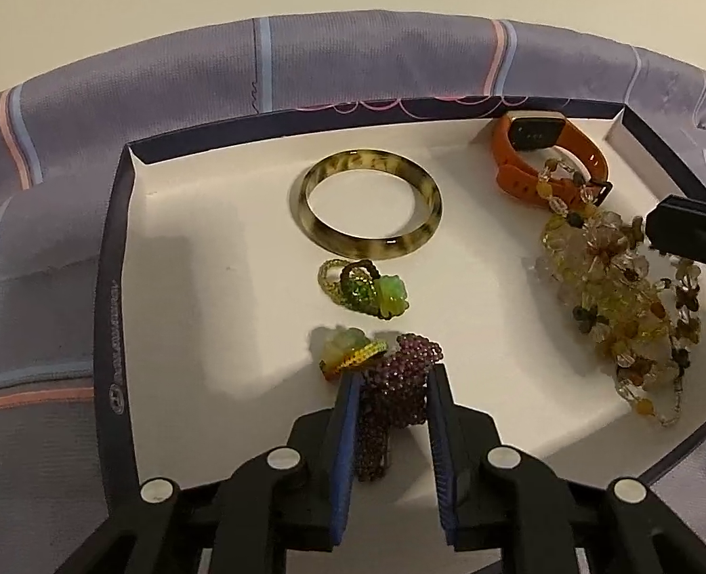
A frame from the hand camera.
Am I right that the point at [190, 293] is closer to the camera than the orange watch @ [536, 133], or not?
yes
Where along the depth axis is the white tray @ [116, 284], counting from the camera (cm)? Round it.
13 centimetres
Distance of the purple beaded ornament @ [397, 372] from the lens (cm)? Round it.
12 centimetres
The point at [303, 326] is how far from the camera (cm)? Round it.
15 centimetres
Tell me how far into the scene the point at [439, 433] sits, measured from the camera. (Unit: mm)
90 millimetres
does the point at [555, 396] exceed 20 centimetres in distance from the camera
no
